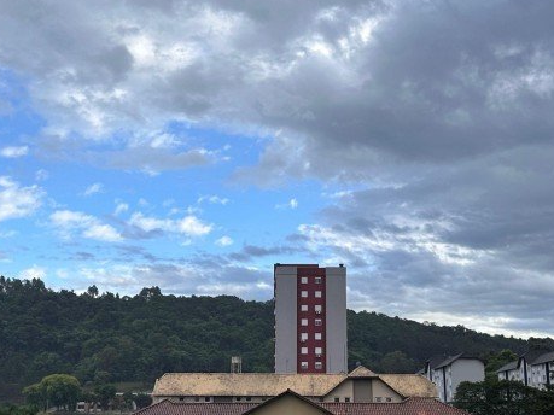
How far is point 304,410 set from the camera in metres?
46.8

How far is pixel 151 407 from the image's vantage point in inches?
1979

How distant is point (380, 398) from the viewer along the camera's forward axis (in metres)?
76.9

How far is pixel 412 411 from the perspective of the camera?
49868 millimetres

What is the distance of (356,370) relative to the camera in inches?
3111

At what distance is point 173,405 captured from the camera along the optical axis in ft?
162

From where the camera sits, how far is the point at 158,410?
48792 millimetres

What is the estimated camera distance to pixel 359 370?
78265mm
